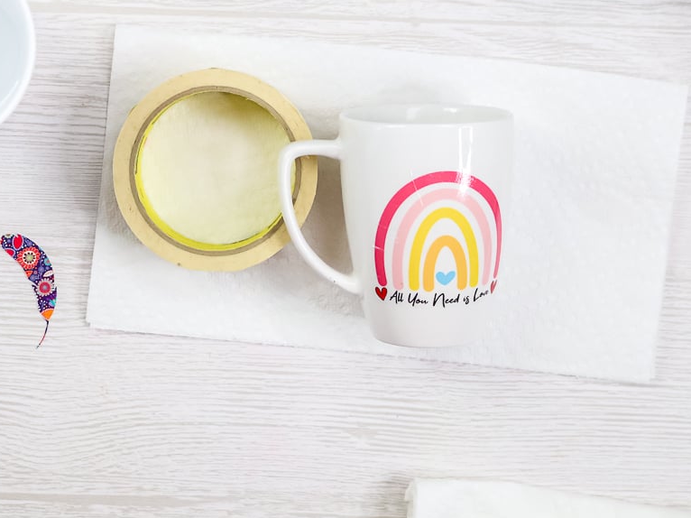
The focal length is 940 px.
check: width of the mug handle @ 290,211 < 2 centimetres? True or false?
false
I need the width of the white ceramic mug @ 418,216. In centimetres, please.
Looks like 10.6 centimetres.
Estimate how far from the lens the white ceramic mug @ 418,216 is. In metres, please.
Its depth is about 0.409 metres.
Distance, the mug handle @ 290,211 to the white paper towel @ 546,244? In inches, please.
Roughly 5.7 inches in a straight line.
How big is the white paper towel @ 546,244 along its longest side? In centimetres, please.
Approximately 29.4 centimetres.
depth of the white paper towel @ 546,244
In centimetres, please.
I'd say 49.2 centimetres.
